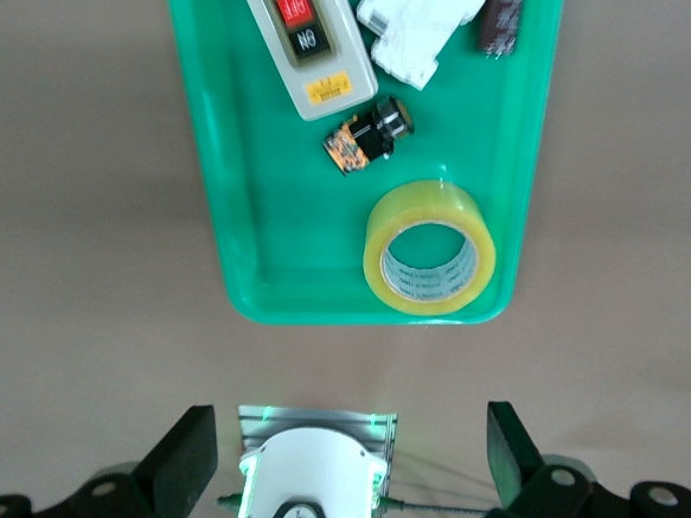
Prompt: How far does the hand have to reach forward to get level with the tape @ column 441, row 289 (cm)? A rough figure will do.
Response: 25 cm.

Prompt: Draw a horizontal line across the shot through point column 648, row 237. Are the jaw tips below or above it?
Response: Below.

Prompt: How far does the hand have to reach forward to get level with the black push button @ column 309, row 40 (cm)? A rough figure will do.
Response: 15 cm.

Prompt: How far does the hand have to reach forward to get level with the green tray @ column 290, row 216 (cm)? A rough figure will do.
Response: 26 cm.

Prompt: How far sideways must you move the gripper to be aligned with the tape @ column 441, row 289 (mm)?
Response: 62 mm right.

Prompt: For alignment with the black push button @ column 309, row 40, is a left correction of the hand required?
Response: Yes.

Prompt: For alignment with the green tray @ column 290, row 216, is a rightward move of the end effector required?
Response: No.

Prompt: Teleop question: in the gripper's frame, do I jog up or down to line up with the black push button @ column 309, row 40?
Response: Up.

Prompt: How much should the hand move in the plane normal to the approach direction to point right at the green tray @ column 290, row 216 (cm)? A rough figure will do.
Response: 7 cm left, then 6 cm up.

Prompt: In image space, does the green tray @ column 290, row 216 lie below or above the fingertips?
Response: Above.

